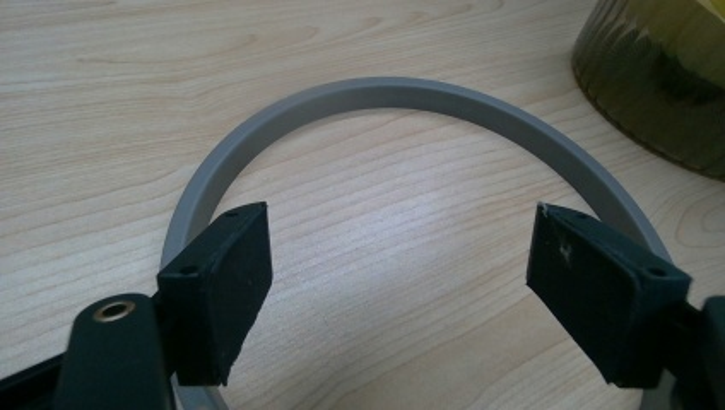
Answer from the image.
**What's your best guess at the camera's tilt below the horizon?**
55 deg

